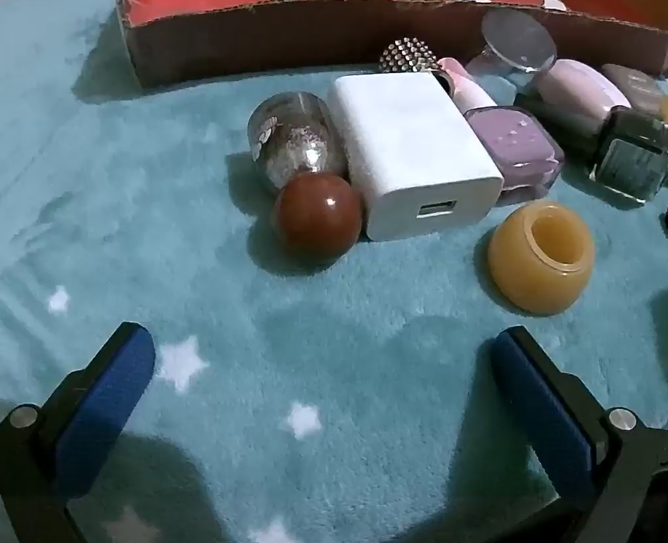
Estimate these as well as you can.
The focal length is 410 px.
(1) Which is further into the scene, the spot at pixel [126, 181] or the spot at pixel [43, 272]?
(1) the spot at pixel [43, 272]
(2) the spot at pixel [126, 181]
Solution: 2
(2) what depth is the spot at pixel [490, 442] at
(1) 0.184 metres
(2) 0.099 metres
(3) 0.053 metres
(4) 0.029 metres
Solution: 2
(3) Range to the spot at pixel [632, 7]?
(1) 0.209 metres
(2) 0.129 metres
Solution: 1
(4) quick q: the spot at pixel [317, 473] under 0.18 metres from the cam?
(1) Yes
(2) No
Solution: 1
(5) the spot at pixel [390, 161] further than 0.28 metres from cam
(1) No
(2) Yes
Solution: 1
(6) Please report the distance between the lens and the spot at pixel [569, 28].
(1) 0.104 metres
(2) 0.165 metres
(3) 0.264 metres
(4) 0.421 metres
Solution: 2
